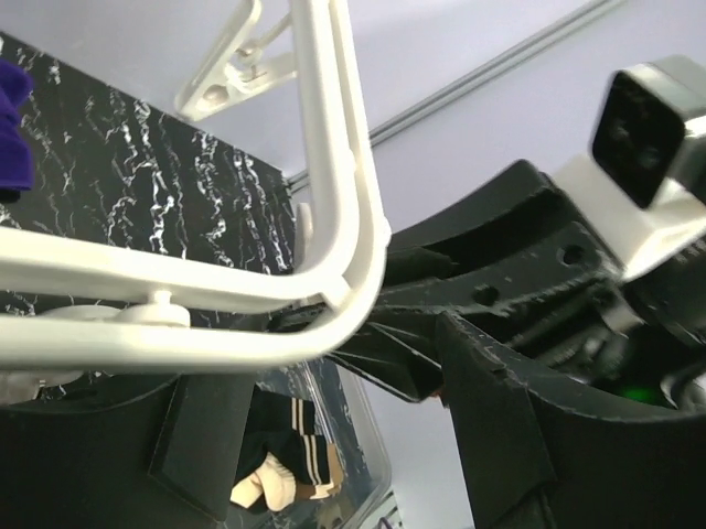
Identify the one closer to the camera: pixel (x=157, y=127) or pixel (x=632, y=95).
pixel (x=632, y=95)
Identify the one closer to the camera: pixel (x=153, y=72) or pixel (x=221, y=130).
pixel (x=153, y=72)
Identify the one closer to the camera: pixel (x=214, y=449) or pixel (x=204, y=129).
pixel (x=214, y=449)
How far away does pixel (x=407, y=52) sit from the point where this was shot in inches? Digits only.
31.1
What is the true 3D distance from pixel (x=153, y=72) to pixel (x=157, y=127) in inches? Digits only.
3.5
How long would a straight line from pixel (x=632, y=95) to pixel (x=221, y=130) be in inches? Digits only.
31.8
